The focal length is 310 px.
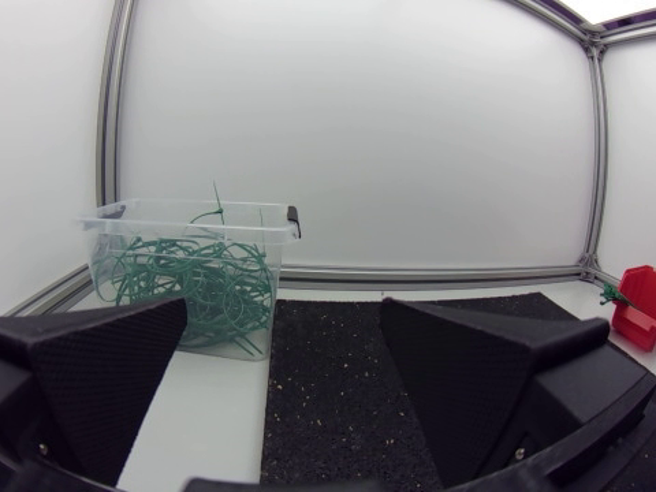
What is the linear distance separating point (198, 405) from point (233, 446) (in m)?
0.065

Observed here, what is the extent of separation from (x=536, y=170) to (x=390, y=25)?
0.516 metres

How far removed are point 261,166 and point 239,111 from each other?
0.392 ft

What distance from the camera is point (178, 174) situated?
0.564 m

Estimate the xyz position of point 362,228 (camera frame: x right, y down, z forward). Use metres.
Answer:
(0.073, -0.035, 0.646)

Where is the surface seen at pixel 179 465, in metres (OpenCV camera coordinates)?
(-0.115, 0.190, 0.191)

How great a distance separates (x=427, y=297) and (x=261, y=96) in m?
0.520

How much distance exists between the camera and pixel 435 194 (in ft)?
2.126

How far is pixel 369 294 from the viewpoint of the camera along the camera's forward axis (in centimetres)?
60.7

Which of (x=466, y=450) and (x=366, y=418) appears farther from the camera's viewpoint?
(x=366, y=418)

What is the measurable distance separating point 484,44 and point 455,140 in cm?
27.3

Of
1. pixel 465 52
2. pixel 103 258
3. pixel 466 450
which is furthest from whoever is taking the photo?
pixel 465 52

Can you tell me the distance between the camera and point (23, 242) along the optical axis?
0.295 metres

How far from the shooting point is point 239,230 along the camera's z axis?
29.5 cm

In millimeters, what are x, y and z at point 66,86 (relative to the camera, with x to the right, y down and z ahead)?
(-440, -271, 335)

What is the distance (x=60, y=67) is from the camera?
0.304m

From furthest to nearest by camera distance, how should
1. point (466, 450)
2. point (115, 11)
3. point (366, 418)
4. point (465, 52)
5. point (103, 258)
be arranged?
point (465, 52), point (115, 11), point (103, 258), point (366, 418), point (466, 450)

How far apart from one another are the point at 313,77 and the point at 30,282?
63.6 centimetres

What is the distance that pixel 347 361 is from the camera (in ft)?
1.206

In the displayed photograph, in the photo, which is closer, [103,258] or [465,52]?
[103,258]

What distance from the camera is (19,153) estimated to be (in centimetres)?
26.3

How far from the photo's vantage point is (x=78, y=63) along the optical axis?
1.142 feet
